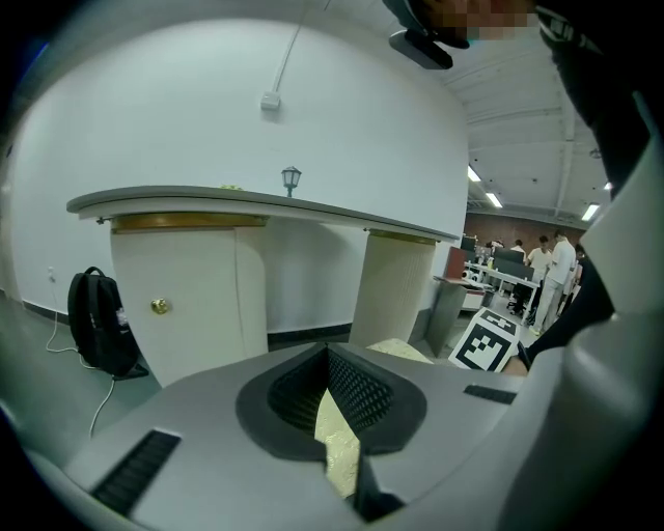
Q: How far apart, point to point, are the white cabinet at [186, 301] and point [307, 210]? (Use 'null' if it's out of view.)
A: It comes to 252 mm.
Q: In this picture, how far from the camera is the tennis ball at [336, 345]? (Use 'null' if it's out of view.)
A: null
